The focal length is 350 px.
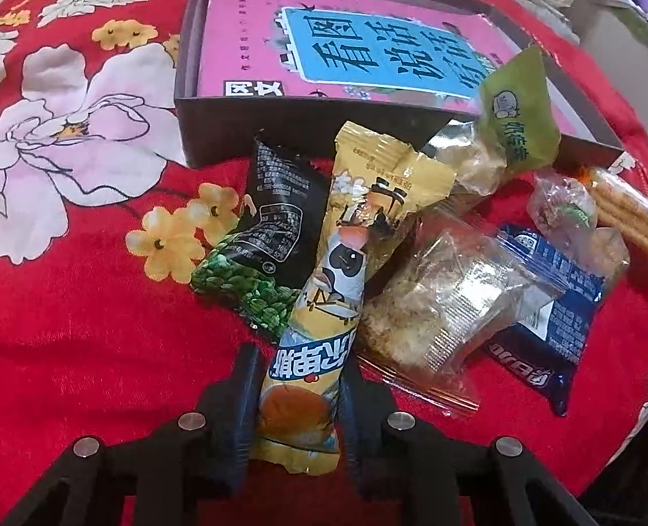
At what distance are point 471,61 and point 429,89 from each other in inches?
3.45

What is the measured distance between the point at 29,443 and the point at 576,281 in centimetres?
22.6

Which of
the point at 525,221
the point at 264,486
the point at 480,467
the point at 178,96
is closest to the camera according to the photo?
the point at 480,467

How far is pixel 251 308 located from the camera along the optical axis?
108 mm

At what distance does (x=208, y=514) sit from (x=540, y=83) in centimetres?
20.0

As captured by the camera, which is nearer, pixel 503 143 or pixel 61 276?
pixel 61 276

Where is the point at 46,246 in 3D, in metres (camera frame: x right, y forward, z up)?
(-0.098, 0.098, 0.006)

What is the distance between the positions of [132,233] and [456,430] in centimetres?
13.5

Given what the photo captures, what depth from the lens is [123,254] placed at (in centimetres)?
10.5

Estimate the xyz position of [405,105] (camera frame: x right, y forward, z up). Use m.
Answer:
(0.034, 0.133, 0.064)

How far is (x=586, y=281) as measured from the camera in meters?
0.132

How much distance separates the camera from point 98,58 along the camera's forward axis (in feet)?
0.512

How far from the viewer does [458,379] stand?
0.115 m

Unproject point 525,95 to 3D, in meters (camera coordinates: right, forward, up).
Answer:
(0.084, 0.117, 0.069)

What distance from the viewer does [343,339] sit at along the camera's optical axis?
0.096 m

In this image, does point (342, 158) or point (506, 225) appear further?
point (506, 225)

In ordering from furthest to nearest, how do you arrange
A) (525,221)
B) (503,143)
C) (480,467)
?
1. (525,221)
2. (503,143)
3. (480,467)

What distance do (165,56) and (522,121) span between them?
0.189m

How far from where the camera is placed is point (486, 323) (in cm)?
11.0

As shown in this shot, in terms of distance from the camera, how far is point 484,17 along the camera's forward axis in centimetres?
28.4

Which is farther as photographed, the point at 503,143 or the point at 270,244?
the point at 503,143

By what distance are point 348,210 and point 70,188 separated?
4.00 inches

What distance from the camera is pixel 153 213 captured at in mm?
112
